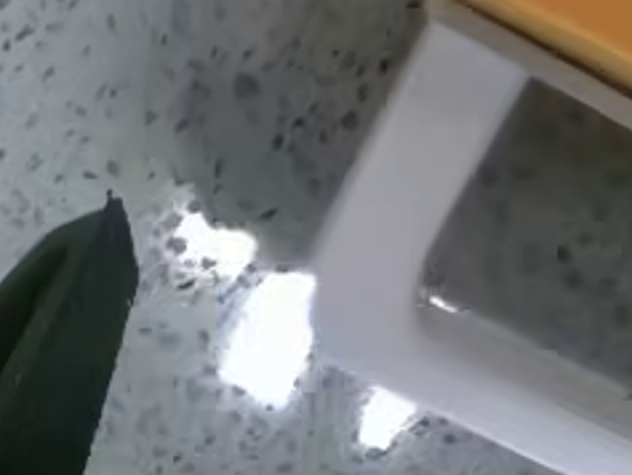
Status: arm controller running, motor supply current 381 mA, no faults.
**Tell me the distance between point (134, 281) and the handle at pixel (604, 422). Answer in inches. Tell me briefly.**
Just about 3.1 inches.

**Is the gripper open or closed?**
Can't tell from this view

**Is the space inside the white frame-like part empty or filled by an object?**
It looks empty, with only the surface behind it showing through.

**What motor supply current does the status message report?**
The reported motor supply current is 381 mA.

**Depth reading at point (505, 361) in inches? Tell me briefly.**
Roughly 5.9 inches.

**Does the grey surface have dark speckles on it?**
Yes, the grey surface is covered in dark speckles.

